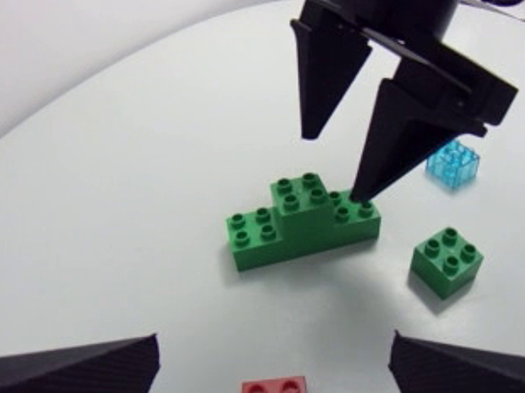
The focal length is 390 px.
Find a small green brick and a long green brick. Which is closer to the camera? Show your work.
Small green brick: pixel (446, 263), depth ≈ 20.0 cm
Long green brick: pixel (314, 222), depth ≈ 22.7 cm
Comparison: 20.0 < 22.7
Answer: small green brick
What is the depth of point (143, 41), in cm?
64.5
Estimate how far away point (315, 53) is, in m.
0.209
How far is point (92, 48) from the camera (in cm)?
55.8
